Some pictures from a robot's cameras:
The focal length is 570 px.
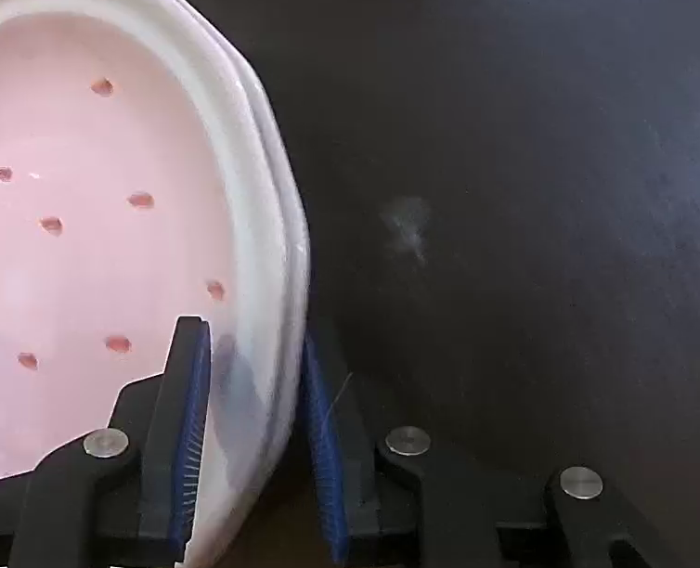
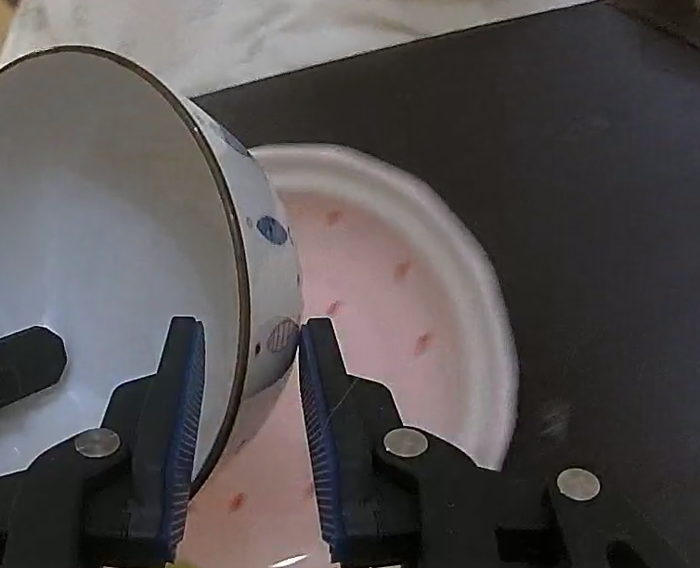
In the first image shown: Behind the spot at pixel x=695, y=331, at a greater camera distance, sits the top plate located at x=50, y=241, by 3 cm.
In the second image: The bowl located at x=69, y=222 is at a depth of 15 cm.
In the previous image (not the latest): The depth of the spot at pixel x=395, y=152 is 14 cm.
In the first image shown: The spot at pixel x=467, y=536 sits 6 cm from the camera.
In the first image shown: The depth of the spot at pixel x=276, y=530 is 15 cm.
